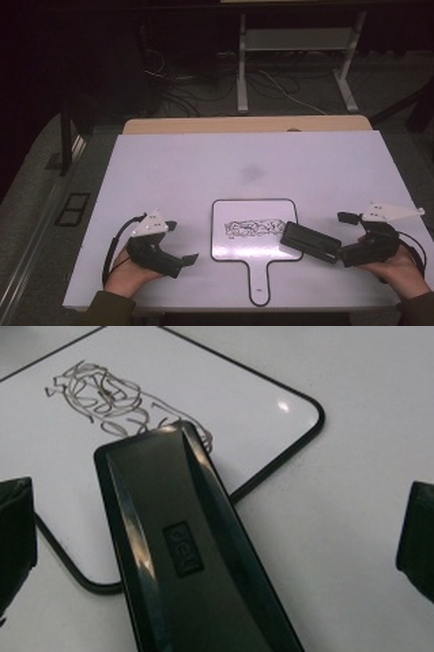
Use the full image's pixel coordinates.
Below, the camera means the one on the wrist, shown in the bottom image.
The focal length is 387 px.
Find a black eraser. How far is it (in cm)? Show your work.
Position in the image: (192, 560)
Edges: (124, 585), (251, 546)
Apparent size = √((251 − 124)² + (585 − 546)²) = 133 px
Physical size ≈ 4.7 cm
Depth = focal length × physical size / apparent size = 387 × 4.7 / 133 = 13.7 cm
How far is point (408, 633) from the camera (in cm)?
13.9
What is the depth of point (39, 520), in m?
0.20
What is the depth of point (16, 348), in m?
0.33
